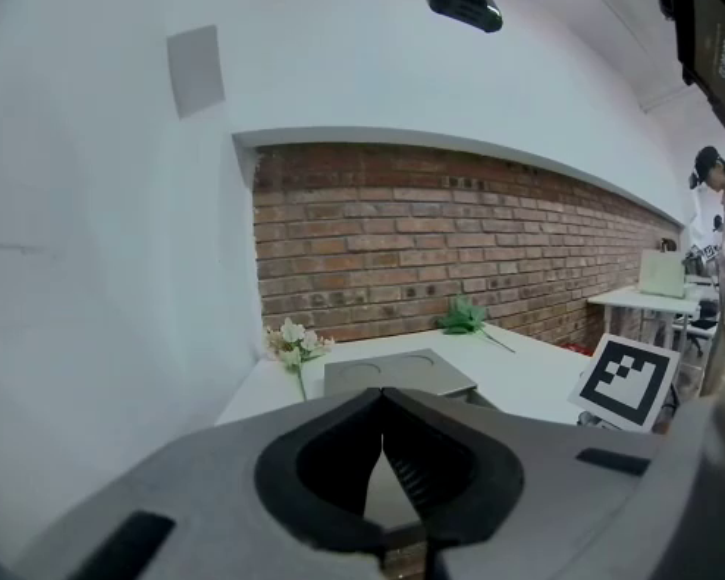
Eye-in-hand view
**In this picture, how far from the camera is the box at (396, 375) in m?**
0.387 metres

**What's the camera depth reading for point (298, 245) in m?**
0.703 metres

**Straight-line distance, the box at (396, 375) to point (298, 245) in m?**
0.513 metres

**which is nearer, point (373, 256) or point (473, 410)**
point (473, 410)

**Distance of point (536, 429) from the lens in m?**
0.053 metres

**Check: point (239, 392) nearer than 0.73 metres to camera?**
yep

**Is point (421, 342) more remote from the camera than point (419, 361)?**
yep

